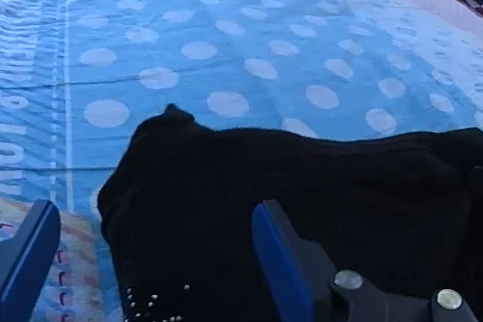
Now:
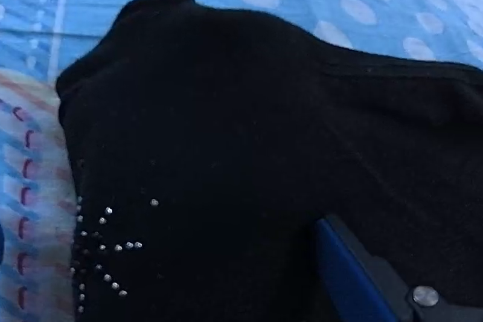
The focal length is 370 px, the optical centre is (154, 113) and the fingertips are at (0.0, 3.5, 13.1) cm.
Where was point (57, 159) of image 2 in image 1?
[84, 270]
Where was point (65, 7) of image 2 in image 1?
[72, 143]
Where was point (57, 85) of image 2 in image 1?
[97, 205]
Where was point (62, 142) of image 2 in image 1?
[88, 254]
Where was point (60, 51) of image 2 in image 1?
[74, 184]
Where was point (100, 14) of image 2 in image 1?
[102, 147]
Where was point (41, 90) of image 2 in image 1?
[65, 217]
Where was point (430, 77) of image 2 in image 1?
[391, 150]
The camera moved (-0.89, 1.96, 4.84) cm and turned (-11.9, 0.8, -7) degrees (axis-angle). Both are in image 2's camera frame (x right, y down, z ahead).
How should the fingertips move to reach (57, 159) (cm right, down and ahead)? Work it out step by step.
Match in image 1: (84, 270)
Lens distortion: too large to triangulate
Depth by eye: about 13.6 cm
Right of the camera: about -3.7 cm
Down from the camera: about 1.8 cm
From the fingertips = (right, down, depth) - fingertips = (-3.7, 1.8, 13.6) - (0.0, 3.5, 13.1) = (-3.7, -1.7, 0.5) cm
Would the fingertips close on that exact spot? maybe
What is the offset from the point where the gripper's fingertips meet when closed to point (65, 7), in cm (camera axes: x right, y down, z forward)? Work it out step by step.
Match in image 1: (72, 143)
Lens distortion: too large to triangulate
Depth by eye: about 18.1 cm
Right of the camera: about -4.6 cm
Down from the camera: about -5.4 cm
From the fingertips = (right, down, depth) - fingertips = (-4.6, -5.4, 18.1) - (0.0, 3.5, 13.1) = (-4.6, -8.9, 5.0) cm
Would the fingertips close on that exact spot? no
